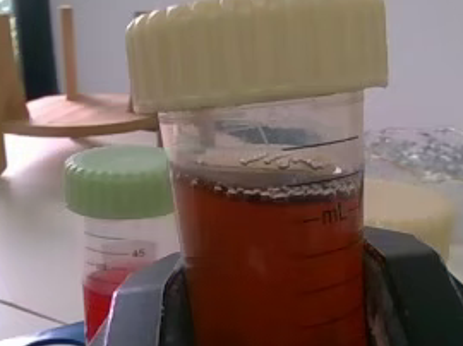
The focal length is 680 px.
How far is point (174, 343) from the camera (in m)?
0.079
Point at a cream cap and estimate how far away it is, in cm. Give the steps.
Position in the image: (275, 45)
Edge pixels: (129, 62), (385, 33)
Size in the image = √((385 − 129)² + (62 − 33)²) = 258 px
Physical size ≈ 2.9 cm
Distance from the camera = focal length × physical size ÷ size in the image = 680 × 2.9 ÷ 258 = 7.6 cm
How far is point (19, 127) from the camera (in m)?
0.574
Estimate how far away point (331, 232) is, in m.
0.081
